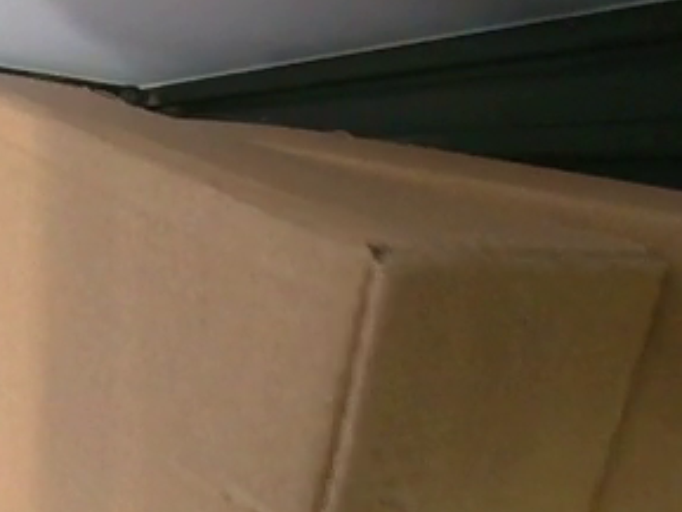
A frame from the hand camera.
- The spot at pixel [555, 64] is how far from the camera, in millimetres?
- The spot at pixel [555, 64] appears at a camera distance of 310 millimetres.
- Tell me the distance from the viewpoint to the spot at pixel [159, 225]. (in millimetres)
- The camera sees the spot at pixel [159, 225] at a depth of 130 millimetres.
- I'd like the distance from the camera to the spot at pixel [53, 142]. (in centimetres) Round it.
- The camera is separated from the spot at pixel [53, 142] by 16 centimetres.
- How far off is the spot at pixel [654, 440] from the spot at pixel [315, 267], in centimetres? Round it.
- As the crow flies, the spot at pixel [315, 267] to the spot at pixel [654, 440] is 6 centimetres.
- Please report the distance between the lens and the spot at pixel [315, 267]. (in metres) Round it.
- In this image, the depth of the spot at pixel [315, 267] is roughly 0.10 metres.
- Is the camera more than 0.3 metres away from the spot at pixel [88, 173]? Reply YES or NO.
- NO
